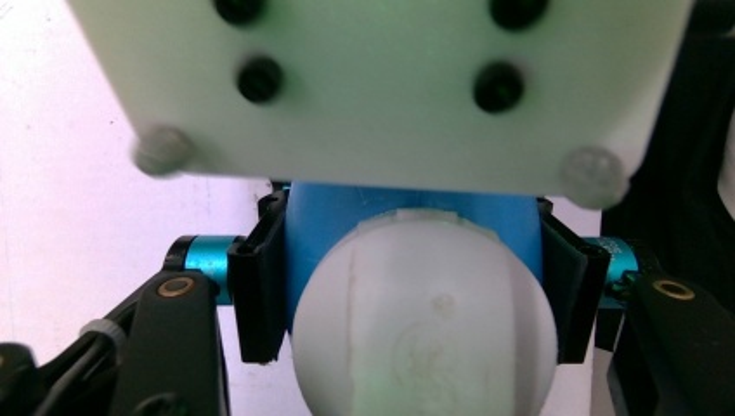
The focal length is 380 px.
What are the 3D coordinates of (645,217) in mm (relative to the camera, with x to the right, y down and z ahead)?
(283, 10, 381)

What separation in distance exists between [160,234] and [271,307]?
10.48 inches

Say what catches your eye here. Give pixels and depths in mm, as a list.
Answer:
- cap (423, 326): 57 mm

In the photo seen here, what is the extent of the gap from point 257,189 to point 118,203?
0.386 ft

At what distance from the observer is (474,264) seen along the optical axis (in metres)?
0.064

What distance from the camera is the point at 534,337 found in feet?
0.201

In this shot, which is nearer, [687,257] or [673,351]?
[673,351]

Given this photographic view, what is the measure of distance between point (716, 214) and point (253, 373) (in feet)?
1.426

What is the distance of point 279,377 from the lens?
1.007ft

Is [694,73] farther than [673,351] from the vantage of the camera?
Yes

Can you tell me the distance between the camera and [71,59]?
29.9 centimetres

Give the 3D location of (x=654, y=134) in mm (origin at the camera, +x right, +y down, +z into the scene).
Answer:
(276, -71, 359)

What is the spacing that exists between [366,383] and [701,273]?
43.5cm

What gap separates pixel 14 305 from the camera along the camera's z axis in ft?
1.048

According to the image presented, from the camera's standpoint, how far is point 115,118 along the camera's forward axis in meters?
0.300

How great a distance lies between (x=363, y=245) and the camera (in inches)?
2.64

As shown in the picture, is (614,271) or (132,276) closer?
(614,271)

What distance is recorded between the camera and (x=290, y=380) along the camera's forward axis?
0.306 m
